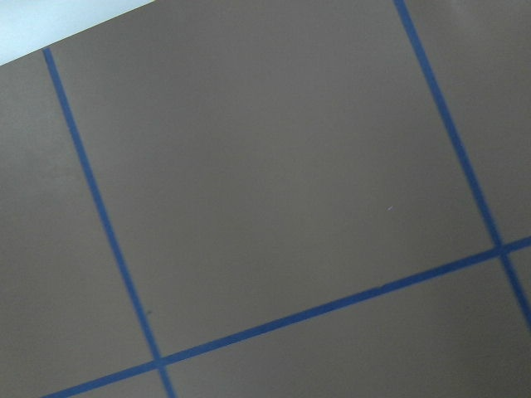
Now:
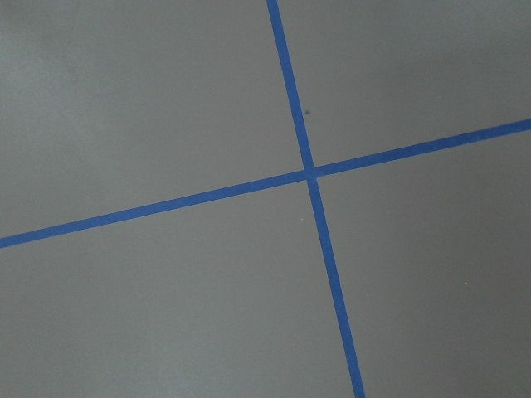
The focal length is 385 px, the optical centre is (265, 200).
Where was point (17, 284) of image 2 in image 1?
out of view
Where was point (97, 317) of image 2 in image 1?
out of view
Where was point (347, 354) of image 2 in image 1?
out of view
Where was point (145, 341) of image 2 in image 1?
out of view
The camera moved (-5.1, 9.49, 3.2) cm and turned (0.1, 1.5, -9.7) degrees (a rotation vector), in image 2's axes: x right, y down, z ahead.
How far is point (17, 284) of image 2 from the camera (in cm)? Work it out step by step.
Match in image 1: out of view, so can't triangulate
Depth ≈ 40.8 cm
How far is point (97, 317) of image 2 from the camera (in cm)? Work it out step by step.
Match in image 1: out of view, so can't triangulate
Depth ≈ 40.1 cm
